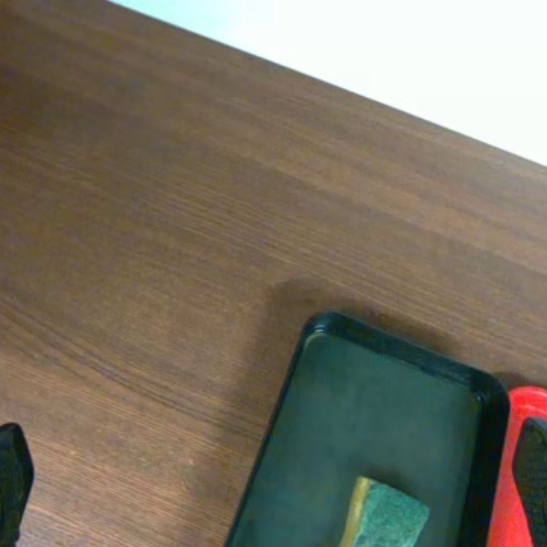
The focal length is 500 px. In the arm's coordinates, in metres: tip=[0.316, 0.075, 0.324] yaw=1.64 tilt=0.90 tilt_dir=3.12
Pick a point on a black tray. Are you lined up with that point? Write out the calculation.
Black tray: pixel (391, 415)
Spot straight below the gripper: (223, 491)
Error right in the picture ≈ 0.145 m
Error up in the picture ≈ 0.064 m
Picture right, in the arm's axes = (cos(yaw), sin(yaw)) = (cos(1.64), sin(1.64)) = (-0.069, 0.998)
Picture up, in the arm's axes = (-sin(yaw), cos(yaw)) = (-0.998, -0.069)
Move = error right × picture right + error up × picture up = 0.145 × (-0.069, 0.998) + 0.064 × (-0.998, -0.069) = (-0.074, 0.140) m
Goal = tip + move = (0.316, 0.075) + (-0.074, 0.140) = (0.242, 0.215) m
Distance to move = √((-0.074)² + 0.140²) = 0.158 m
Lined up (within 0.02 m)? 0.158 ≥ 0.02, so no
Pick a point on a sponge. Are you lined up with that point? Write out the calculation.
Sponge: pixel (388, 515)
Spot straight below the gripper: (223, 491)
Error right in the picture ≈ 0.128 m
Error up in the picture ≈ -0.017 m
Picture right, in the arm's axes = (cos(yaw), sin(yaw)) = (cos(1.64), sin(1.64)) = (-0.069, 0.998)
Picture up, in the arm's axes = (-sin(yaw), cos(yaw)) = (-0.998, -0.069)
Move = error right × picture right + error up × picture up = 0.128 × (-0.069, 0.998) + (-0.017) × (-0.998, -0.069) = (0.008, 0.129) m
Goal = tip + move = (0.316, 0.075) + (0.008, 0.129) = (0.324, 0.204) m
Distance to move = √(0.008² + 0.129²) = 0.129 m
Lined up (within 0.02 m)? 0.129 ≥ 0.02, so no
